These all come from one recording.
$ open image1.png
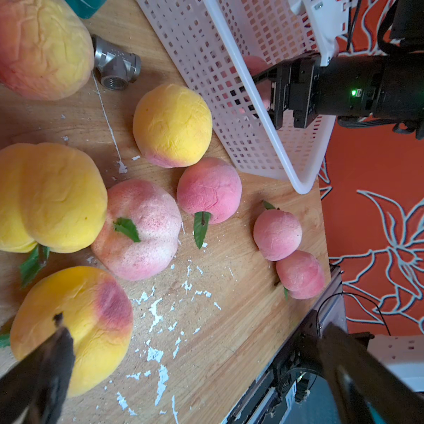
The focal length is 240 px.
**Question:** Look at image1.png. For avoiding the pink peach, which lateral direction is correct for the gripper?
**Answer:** Right.

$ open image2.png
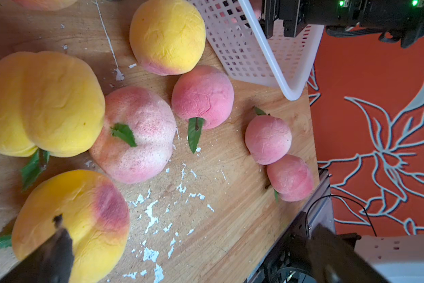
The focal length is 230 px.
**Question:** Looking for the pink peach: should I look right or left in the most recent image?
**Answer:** Left.

